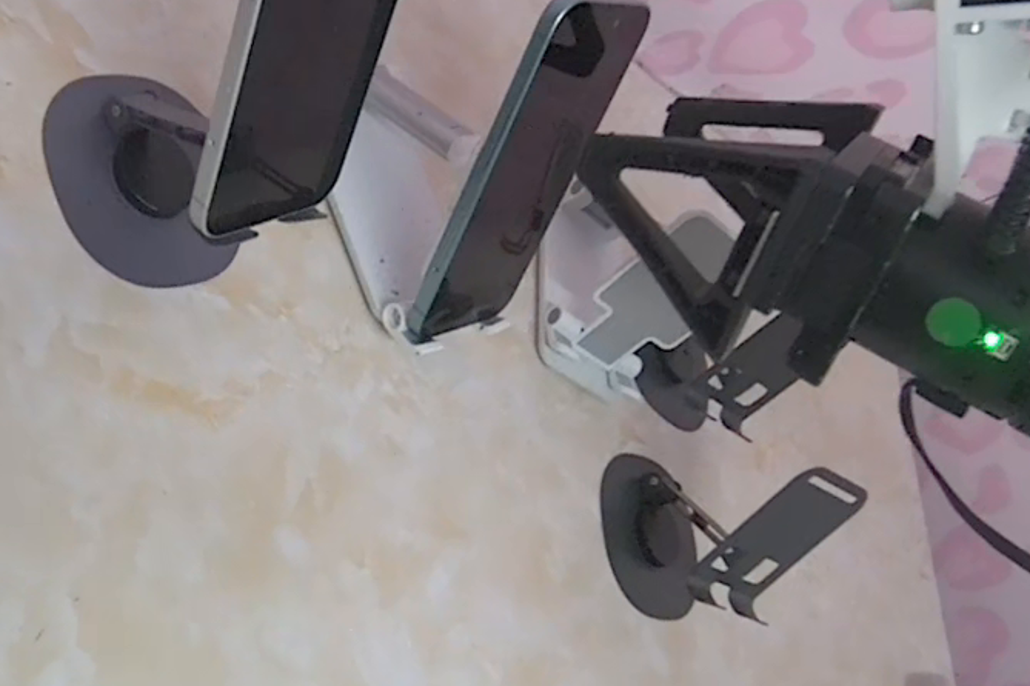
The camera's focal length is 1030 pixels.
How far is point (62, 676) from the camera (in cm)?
31.8
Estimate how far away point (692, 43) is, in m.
0.741
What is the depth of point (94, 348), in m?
0.362
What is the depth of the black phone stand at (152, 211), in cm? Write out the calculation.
Real size ≈ 8.3 cm
Opposite edges: (95, 76), (184, 285)
Size in the image = sqrt((184 - 95)^2 + (285 - 76)^2) = 227 px
Depth = focal length * real size / size in the image = 1030 * 8.3 / 227 = 37.7 cm
